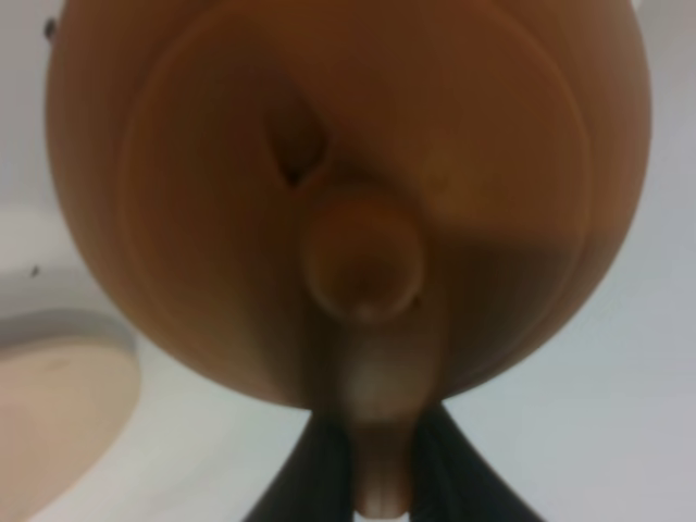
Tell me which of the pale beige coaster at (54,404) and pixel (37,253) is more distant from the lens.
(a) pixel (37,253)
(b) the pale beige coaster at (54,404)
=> (b)
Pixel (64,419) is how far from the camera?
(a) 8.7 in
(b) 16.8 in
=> (a)
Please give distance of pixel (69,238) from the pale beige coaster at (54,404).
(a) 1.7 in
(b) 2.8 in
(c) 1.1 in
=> (b)
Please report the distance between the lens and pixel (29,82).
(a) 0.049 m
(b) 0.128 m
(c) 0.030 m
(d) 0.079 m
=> (b)
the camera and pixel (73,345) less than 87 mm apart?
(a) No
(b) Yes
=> (a)
